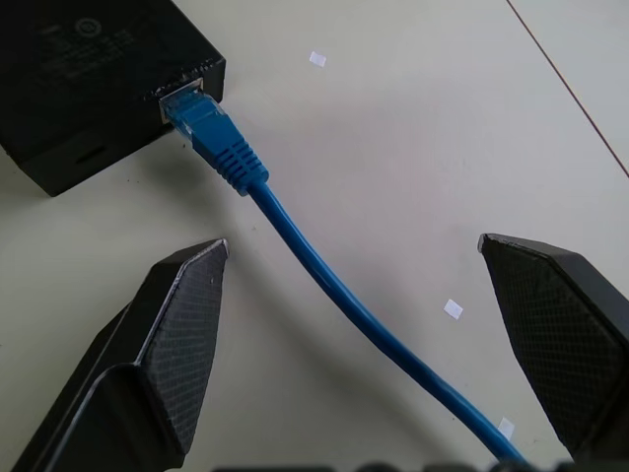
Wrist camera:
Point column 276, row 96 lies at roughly 0.138 m from the camera.
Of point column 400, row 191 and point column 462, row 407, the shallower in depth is point column 462, row 407.
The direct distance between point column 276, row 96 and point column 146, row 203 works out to 0.059 m.
